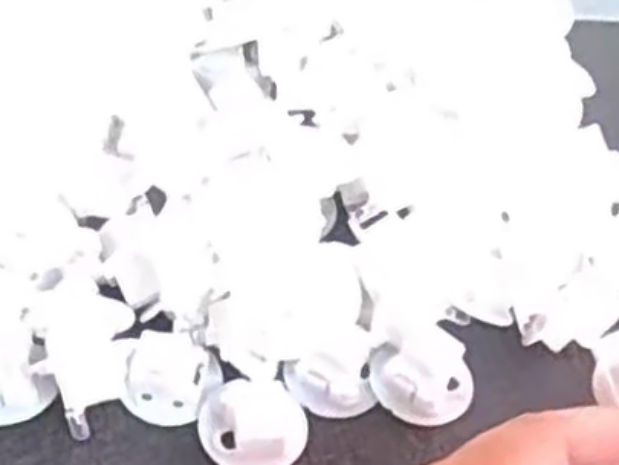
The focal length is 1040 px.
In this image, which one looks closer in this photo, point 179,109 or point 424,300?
point 424,300

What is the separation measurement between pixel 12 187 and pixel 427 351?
0.15 metres

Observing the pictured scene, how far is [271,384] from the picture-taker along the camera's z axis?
1.074 ft

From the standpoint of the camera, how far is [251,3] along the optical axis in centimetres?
40.2

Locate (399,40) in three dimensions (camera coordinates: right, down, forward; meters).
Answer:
(0.034, -0.073, 0.395)

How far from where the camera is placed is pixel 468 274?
34.0cm

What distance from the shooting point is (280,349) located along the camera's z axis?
330mm

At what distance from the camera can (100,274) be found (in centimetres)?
33.7

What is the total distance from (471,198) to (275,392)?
96 mm

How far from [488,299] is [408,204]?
42mm

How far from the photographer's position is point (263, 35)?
0.40 m

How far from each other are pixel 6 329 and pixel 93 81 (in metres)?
0.11

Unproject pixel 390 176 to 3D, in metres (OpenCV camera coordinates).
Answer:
(0.028, -0.019, 0.360)

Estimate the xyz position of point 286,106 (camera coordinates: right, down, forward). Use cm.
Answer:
(-0.8, -4.7, 38.4)

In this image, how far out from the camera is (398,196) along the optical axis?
1.161ft

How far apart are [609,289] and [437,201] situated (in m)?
0.07

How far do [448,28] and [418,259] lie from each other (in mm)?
107

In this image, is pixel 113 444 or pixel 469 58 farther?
pixel 469 58

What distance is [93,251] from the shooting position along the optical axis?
1.117 feet

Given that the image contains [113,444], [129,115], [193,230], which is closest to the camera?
[113,444]

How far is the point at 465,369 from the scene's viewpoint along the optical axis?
0.34 m

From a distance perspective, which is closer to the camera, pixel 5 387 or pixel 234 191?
pixel 5 387

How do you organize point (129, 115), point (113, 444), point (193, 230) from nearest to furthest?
point (113, 444)
point (193, 230)
point (129, 115)
